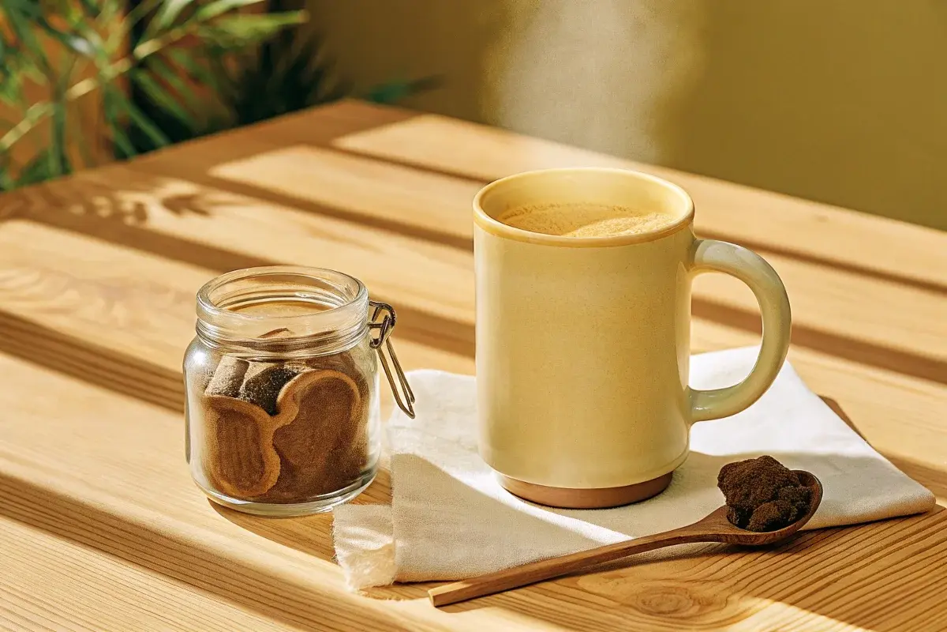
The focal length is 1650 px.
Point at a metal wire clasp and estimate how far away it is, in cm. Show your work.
Position in the image: (387, 341)
Endpoints: (373, 300), (411, 418)
Span in pixels = √((411 − 373)² + (418 − 300)²) = 124 px
True span ≈ 4.7 cm
Distance from the camera = focal length × true span ÷ span in pixels = 1650 × 4.7 ÷ 124 = 62.5 cm
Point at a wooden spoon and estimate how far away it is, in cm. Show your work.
Position in the image: (623, 550)
Endpoints: (430, 595), (819, 502)
Span in pixels = √((819 − 430)² + (595 − 502)²) = 400 px
True span ≈ 13.5 cm
Distance from the camera = focal length × true span ÷ span in pixels = 1650 × 13.5 ÷ 400 = 55.7 cm
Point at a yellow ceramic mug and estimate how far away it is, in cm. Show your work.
Position in the image: (598, 339)
Endpoints: (584, 504), (615, 171)
Span in pixels = √((615 − 584)² + (504 − 171)²) = 334 px
True span ≈ 11.7 cm
Distance from the camera = focal length × true span ÷ span in pixels = 1650 × 11.7 ÷ 334 = 57.8 cm
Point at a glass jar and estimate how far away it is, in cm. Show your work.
Position in the image: (286, 389)
Endpoints: (269, 513), (303, 267)
Span in pixels = √((303 − 269)² + (513 − 267)²) = 248 px
True span ≈ 8.9 cm
Distance from the camera = focal length × true span ÷ span in pixels = 1650 × 8.9 ÷ 248 = 59.2 cm
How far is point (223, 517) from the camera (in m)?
0.601
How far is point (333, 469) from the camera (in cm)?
59.6
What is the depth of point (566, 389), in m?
0.578
